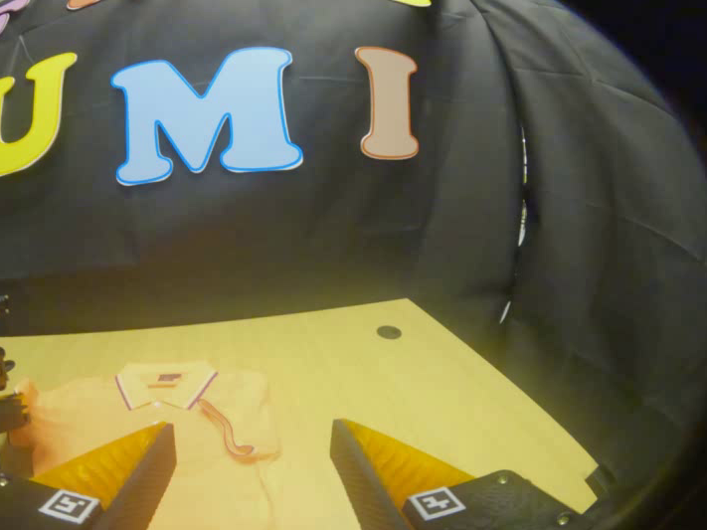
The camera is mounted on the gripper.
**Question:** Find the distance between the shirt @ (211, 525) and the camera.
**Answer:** 20.5 centimeters

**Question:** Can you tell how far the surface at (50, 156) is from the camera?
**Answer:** 36.9 centimeters

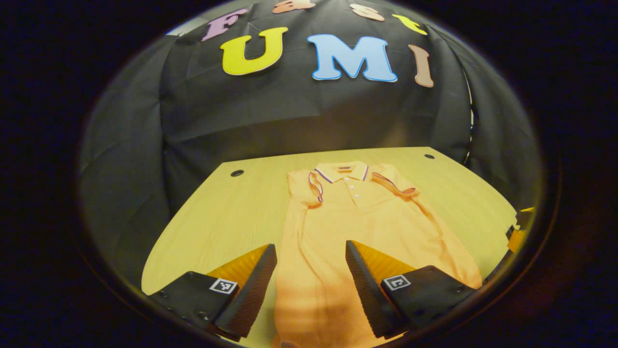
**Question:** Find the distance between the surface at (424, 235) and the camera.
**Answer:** 23.3 centimeters

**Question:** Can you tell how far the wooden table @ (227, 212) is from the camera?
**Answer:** 36.0 centimeters

